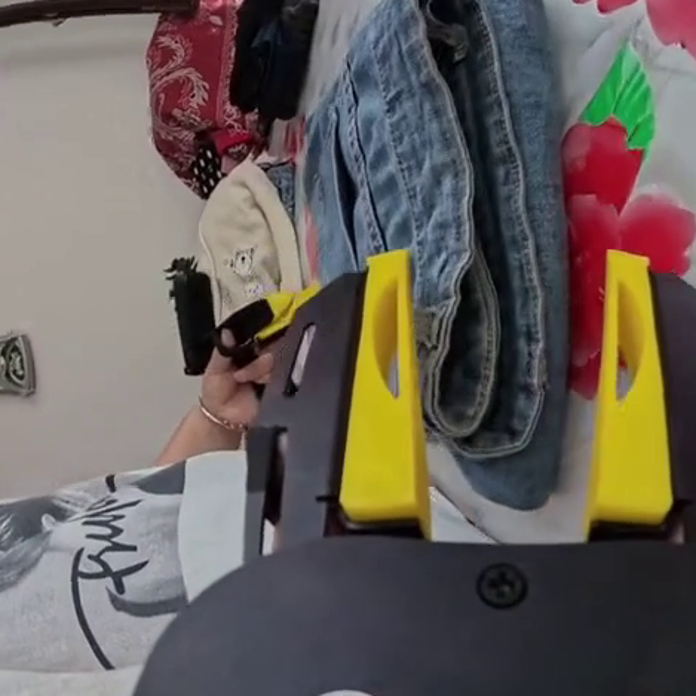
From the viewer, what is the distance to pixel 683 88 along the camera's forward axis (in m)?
0.112

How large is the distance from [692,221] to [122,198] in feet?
9.103

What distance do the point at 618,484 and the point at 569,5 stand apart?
253mm

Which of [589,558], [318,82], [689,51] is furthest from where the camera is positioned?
[318,82]

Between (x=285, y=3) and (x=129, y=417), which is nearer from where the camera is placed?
(x=285, y=3)

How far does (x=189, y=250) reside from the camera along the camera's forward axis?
2.424m

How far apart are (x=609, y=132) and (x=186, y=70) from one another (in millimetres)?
2305

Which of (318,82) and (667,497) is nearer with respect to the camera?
(667,497)

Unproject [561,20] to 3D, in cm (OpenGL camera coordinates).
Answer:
(11.1, 18.9, -16.7)

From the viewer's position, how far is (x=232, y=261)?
1238mm

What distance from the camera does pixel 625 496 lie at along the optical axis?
55mm

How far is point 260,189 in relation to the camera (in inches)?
46.60

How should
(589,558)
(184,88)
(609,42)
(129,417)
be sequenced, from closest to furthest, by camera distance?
1. (589,558)
2. (609,42)
3. (184,88)
4. (129,417)

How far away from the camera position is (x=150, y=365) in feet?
8.033

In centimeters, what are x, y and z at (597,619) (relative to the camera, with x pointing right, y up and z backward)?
(2.7, -3.6, -4.1)

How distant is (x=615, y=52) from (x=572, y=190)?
80 mm

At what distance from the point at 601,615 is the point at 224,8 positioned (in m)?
2.619

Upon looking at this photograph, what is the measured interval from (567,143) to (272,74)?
0.973 meters

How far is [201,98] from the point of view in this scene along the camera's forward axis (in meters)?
1.842

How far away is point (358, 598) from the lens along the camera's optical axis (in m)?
0.053

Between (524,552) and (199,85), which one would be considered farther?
(199,85)

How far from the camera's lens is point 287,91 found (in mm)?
982

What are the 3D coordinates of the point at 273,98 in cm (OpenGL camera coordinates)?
(-23.5, 63.0, -99.3)
